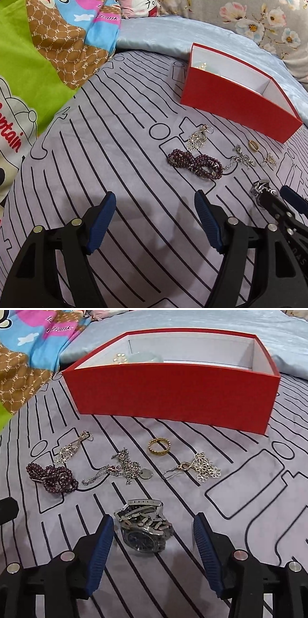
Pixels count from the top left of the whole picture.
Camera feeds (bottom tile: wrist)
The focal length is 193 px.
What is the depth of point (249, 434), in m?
0.172
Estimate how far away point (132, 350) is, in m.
0.314
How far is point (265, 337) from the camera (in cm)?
30.4
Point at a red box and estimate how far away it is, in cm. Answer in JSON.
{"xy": [174, 399], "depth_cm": 17.6}
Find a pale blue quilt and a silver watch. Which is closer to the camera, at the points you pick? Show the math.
Pale blue quilt: pixel (214, 315), depth ≈ 48.9 cm
Silver watch: pixel (144, 526), depth ≈ 12.3 cm
Comparison: 12.3 < 48.9
Closer to the camera: silver watch
